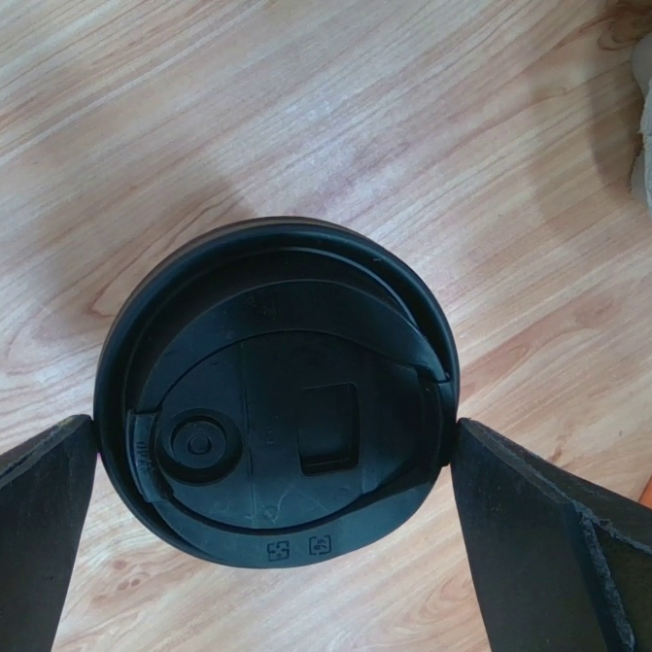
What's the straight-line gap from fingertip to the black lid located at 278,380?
Roughly 2.3 centimeters.

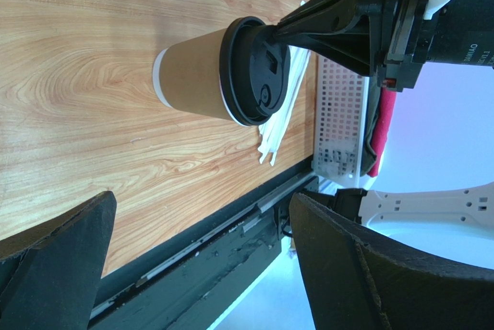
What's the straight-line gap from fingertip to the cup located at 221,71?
Roughly 12.1 centimeters.

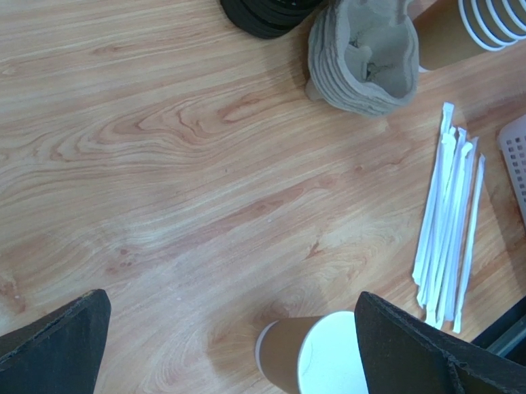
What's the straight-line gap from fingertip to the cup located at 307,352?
Roughly 20.5 centimeters.

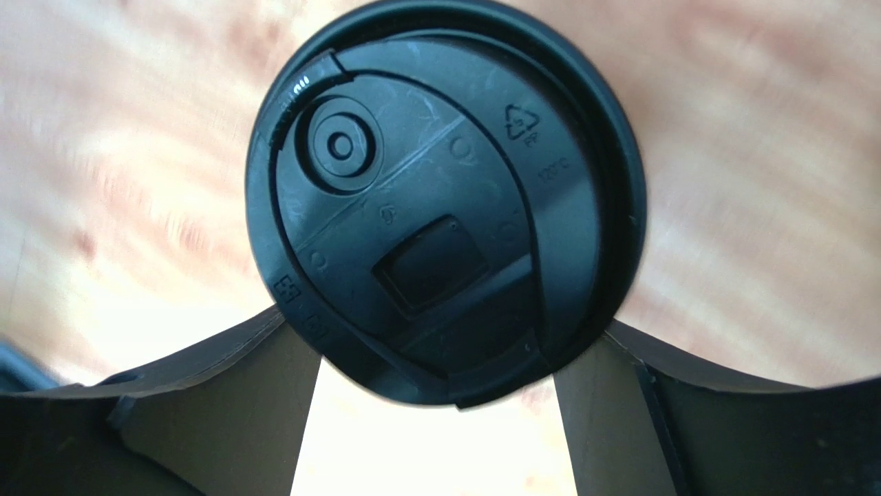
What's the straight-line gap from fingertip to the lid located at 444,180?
Roughly 7.6 centimeters.

